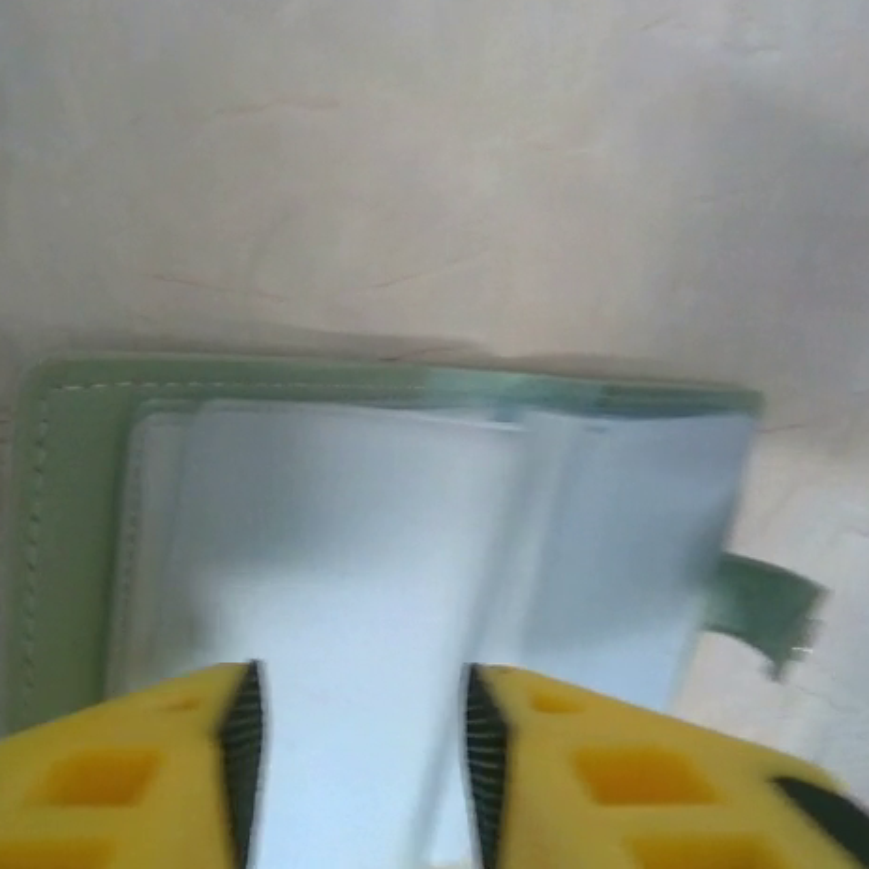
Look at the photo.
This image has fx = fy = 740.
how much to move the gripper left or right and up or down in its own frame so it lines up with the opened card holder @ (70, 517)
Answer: Left: 37 millimeters, up: 21 millimeters.
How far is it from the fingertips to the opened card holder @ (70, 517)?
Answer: Roughly 44 millimeters.
